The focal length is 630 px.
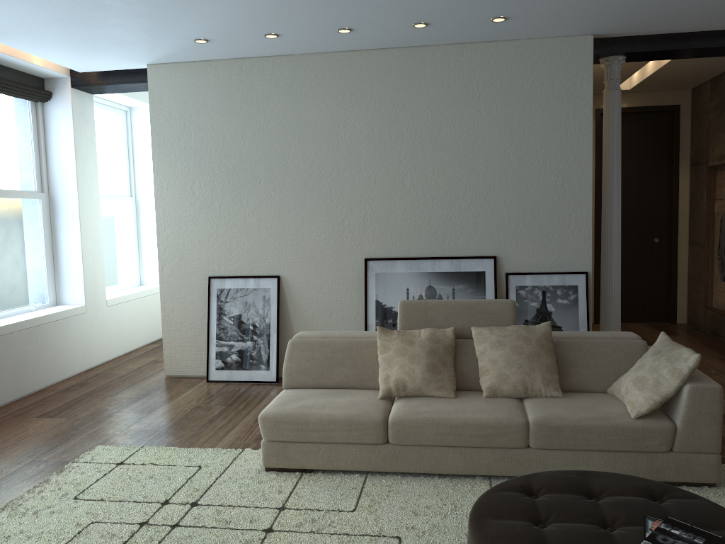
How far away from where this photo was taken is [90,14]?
4.44 meters

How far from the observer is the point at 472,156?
5539 millimetres

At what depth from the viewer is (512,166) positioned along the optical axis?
18.0 ft

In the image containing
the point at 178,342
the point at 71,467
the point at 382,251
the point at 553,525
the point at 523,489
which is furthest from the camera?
the point at 178,342

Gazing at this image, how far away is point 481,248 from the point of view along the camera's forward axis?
220 inches

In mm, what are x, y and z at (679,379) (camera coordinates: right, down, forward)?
(1704, 577, 3377)

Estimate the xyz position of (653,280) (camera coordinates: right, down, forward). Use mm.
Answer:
(3829, 117, 8273)

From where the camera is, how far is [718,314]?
716 centimetres

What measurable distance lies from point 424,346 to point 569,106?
2705 millimetres

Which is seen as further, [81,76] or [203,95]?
[81,76]

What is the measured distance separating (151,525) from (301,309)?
2957mm

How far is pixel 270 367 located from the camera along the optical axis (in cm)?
583

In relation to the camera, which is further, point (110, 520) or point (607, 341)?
point (607, 341)

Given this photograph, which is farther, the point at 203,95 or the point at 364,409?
the point at 203,95

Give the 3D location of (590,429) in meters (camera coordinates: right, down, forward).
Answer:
(1.24, 0.86, 3.43)

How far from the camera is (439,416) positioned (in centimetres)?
359

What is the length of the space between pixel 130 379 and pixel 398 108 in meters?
3.63

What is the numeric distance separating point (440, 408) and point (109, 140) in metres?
5.89

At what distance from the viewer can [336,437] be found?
3644 mm

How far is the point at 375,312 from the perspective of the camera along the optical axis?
5694 millimetres

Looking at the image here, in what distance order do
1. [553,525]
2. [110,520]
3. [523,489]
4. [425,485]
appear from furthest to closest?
[425,485] > [110,520] > [523,489] > [553,525]

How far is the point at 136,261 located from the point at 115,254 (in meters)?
0.50

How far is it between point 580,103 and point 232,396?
3.91 m
